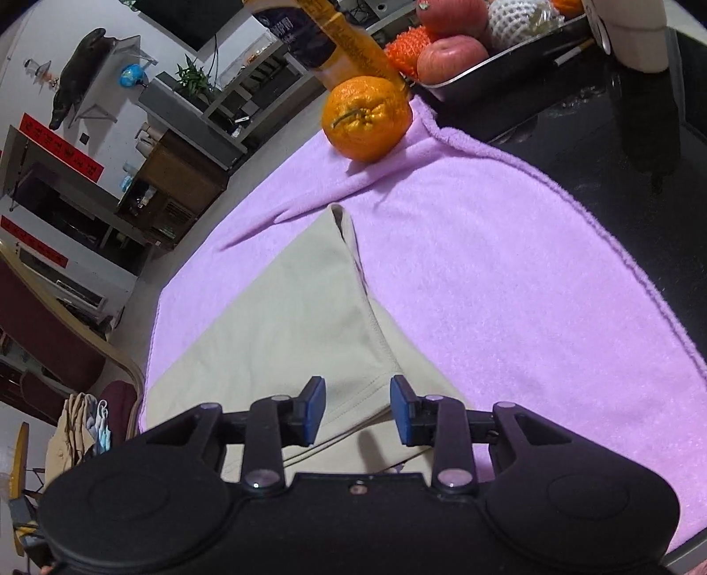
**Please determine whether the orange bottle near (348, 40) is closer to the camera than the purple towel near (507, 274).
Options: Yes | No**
No

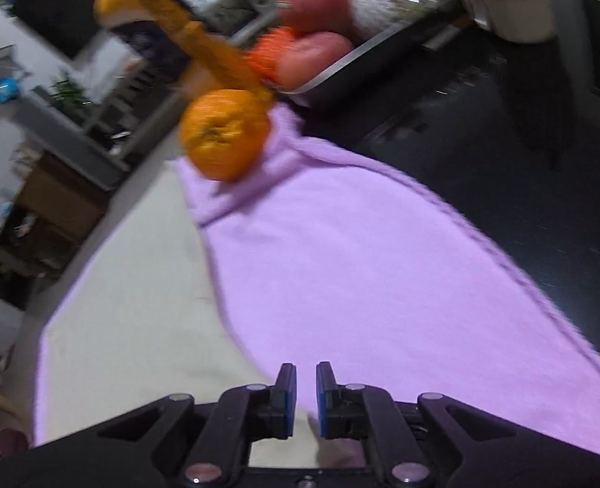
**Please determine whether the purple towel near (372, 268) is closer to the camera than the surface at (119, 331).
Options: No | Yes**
Yes

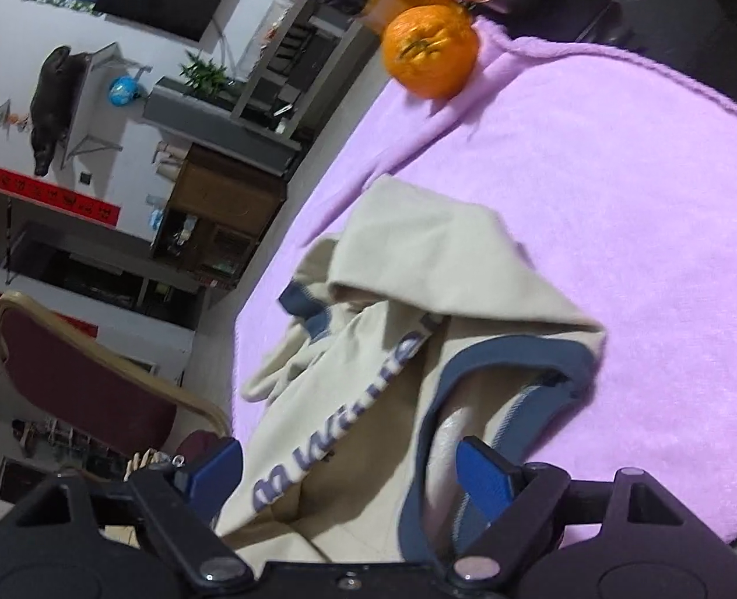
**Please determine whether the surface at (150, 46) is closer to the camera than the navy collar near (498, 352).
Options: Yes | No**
No

